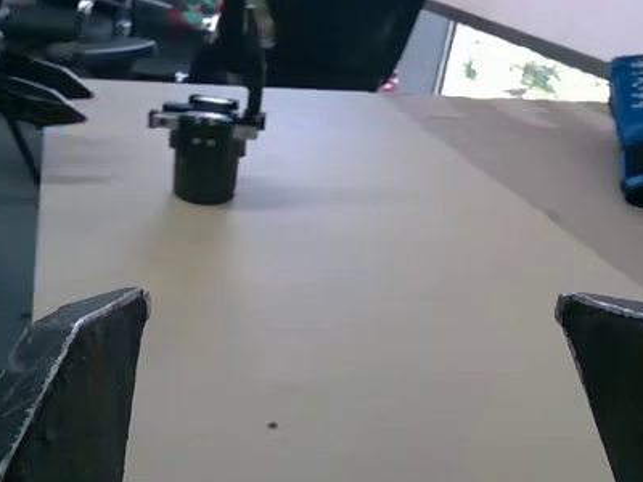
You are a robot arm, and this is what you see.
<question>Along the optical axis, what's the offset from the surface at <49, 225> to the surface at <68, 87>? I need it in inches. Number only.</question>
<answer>4.6</answer>
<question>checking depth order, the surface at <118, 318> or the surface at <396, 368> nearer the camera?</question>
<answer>surface at <118, 318></answer>
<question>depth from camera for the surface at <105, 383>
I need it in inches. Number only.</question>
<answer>3.2</answer>
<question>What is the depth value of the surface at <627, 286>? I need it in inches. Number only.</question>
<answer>17.4</answer>
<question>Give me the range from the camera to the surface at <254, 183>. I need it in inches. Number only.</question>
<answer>19.8</answer>
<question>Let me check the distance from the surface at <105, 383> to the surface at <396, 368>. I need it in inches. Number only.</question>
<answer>10.0</answer>
